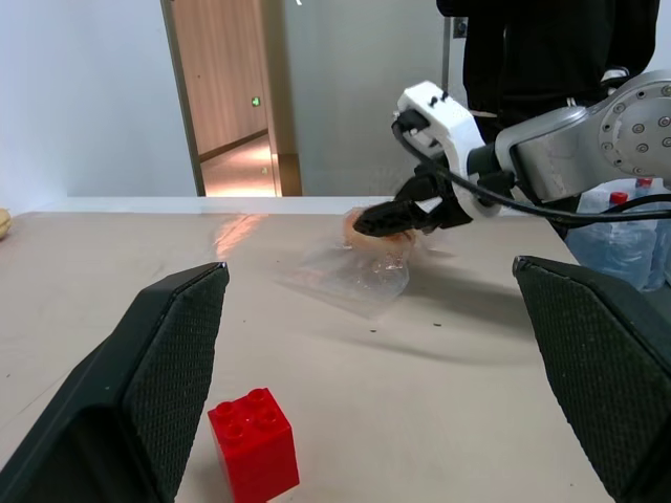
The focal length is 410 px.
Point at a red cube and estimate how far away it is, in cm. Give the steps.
Pixel: (251, 440)
Opposite edges: (221, 457), (292, 436)
Apparent size = √((292 - 221)² + (457 - 436)²) = 74 px
Physical size ≈ 3.1 cm
Depth = focal length · physical size / apparent size = 410 · 3.1 / 74 = 17.2 cm
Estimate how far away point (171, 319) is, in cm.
7.0
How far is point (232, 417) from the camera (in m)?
0.185
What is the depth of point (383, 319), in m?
0.321
